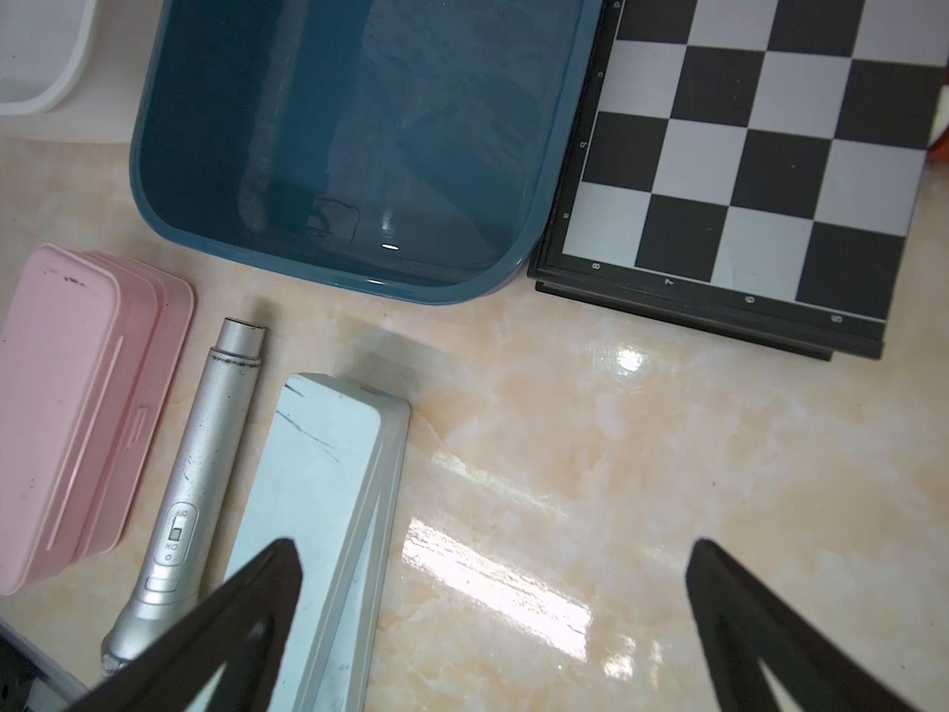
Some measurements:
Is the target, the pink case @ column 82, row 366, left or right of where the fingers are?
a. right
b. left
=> b.
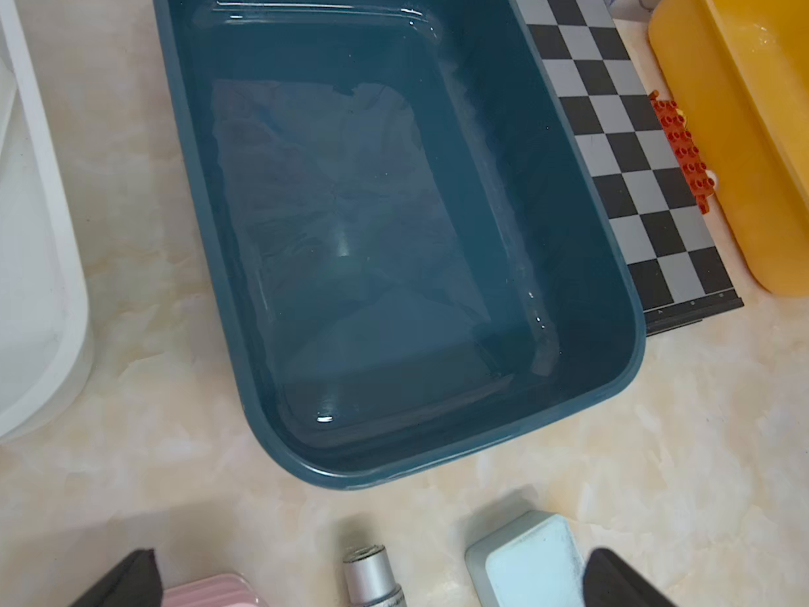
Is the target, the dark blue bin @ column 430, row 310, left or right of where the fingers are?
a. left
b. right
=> b.
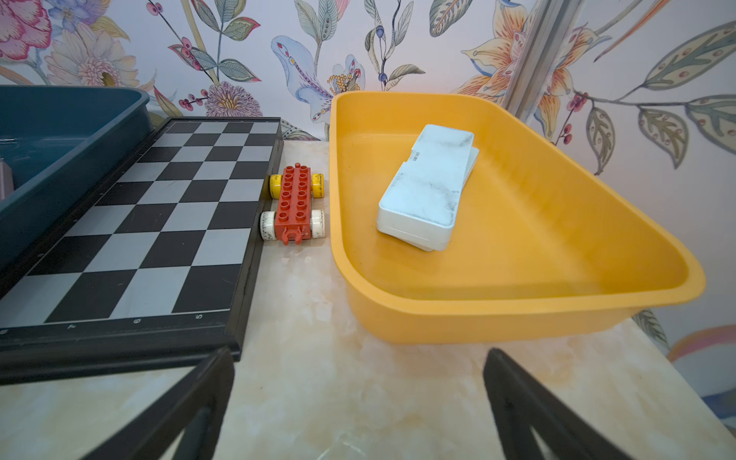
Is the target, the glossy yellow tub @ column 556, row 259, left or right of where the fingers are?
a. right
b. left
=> a.
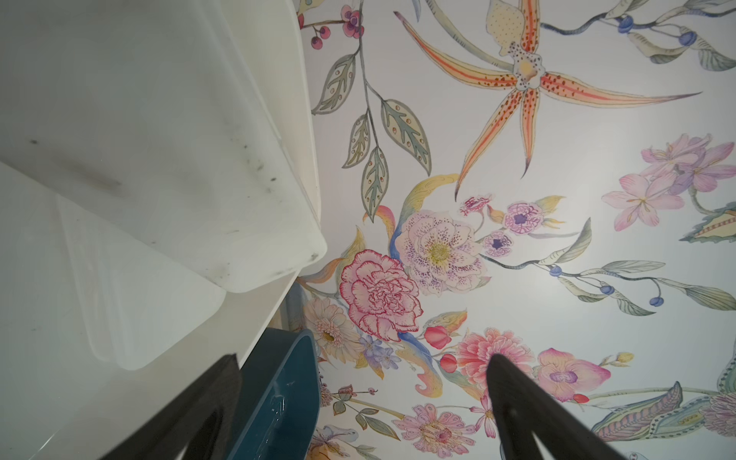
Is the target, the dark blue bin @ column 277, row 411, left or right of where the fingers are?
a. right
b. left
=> b.
